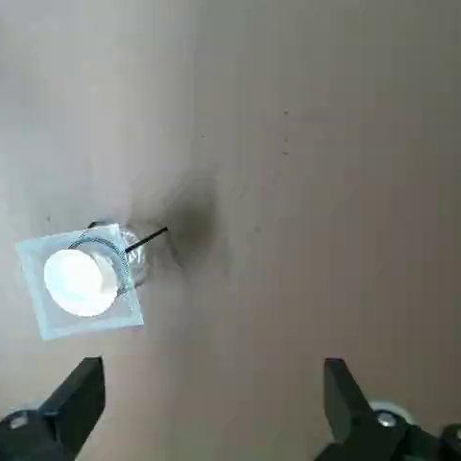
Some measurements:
whats the distance gripper tips -> the cup at pixel (81, 275)
Give it in mm. Digits only.
314
